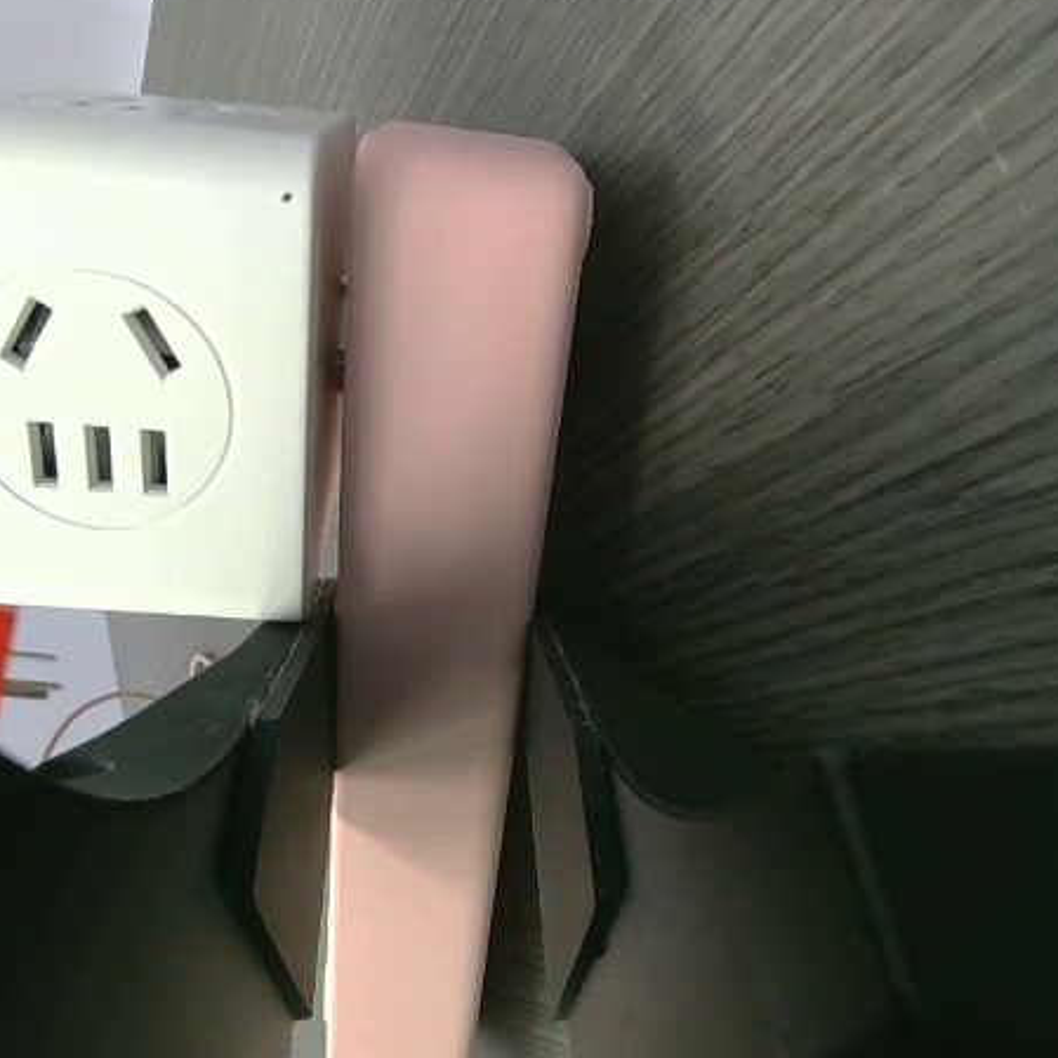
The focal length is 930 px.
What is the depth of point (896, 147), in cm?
8.8
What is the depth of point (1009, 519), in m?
0.083
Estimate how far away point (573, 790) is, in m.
0.095
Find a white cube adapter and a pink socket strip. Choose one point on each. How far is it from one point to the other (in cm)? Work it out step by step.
White cube adapter: pixel (60, 305), depth ≈ 9.9 cm
Pink socket strip: pixel (474, 222), depth ≈ 10.4 cm
Offset in the image plane ≈ 4.6 cm
Depth offset = 10.4 − 9.9 = 0.5 cm
Total distance = √(offset in the image plane² + depth offset²) = √(4.6² + 0.5²) = 4.6 cm
